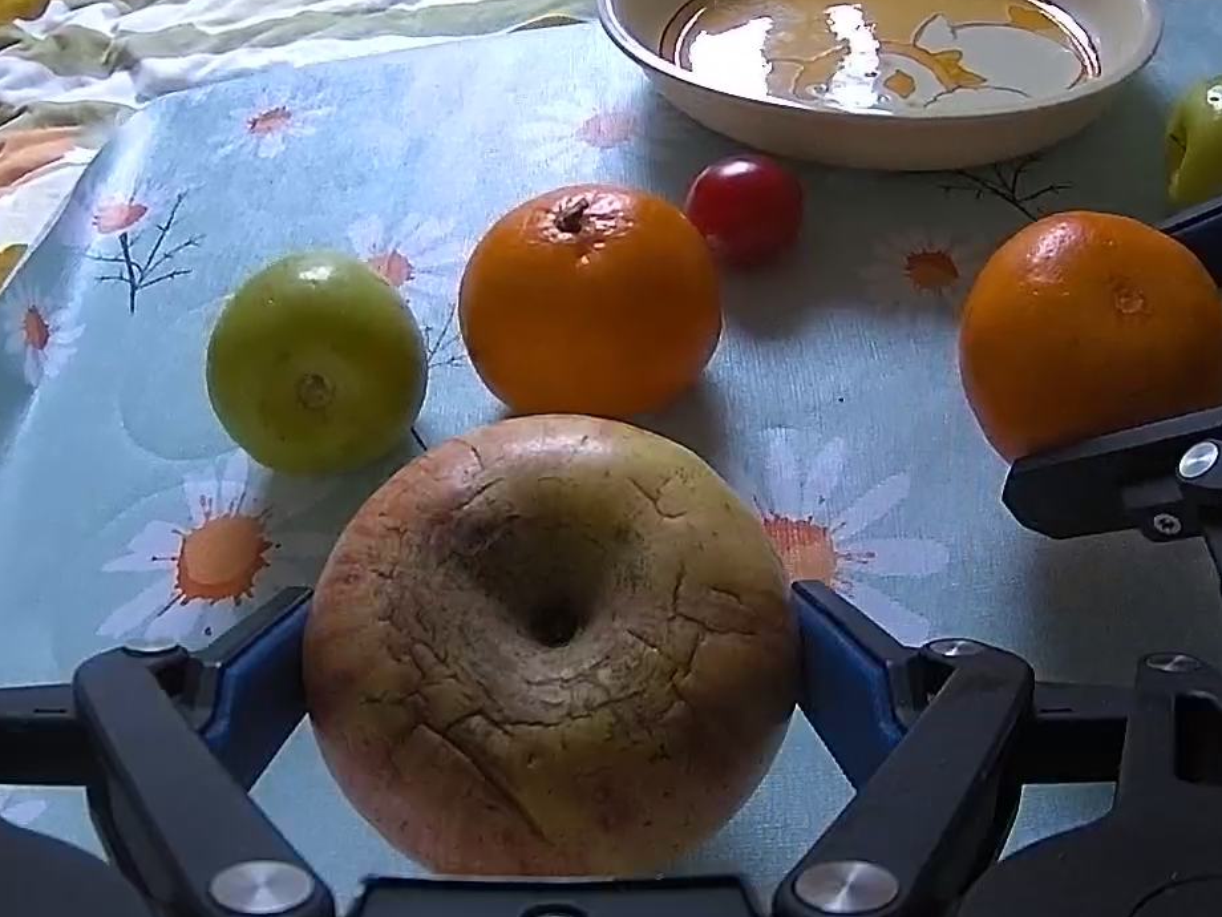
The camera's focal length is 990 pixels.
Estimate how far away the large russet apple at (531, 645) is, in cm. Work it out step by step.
Physical size: about 6.4 cm
Edges: (304, 645), (796, 645)
Size in the image = 796 - 304 = 492 px
Depth = focal length * physical size / size in the image = 990 * 6.4 / 492 = 12.9 cm
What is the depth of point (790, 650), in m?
0.12
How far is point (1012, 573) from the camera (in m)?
0.19
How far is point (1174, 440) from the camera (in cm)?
13.3
